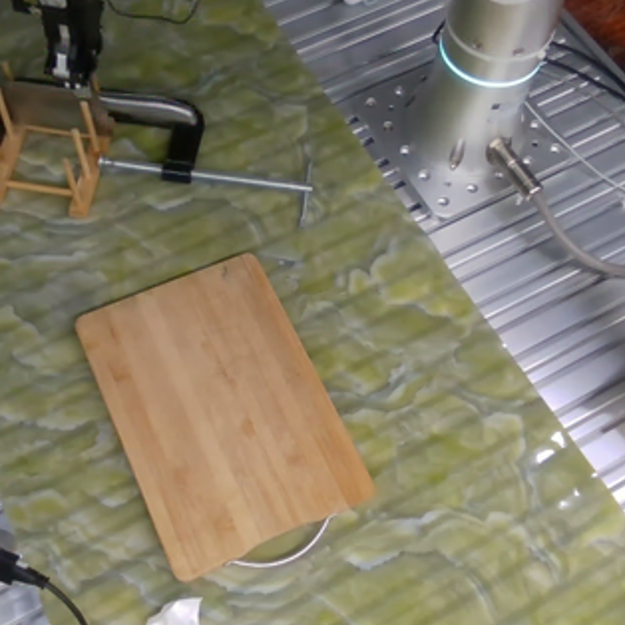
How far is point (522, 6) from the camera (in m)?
0.97
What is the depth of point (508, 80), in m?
1.07
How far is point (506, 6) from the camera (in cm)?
97.4
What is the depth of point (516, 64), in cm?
105.0
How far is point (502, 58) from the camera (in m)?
1.04
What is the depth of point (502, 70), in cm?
105.6
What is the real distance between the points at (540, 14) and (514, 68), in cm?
8.1
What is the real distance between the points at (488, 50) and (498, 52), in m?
0.01
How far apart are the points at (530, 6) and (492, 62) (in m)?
0.09
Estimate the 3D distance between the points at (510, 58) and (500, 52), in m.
0.02
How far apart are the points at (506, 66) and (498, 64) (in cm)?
1.0
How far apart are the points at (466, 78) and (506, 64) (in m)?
0.05
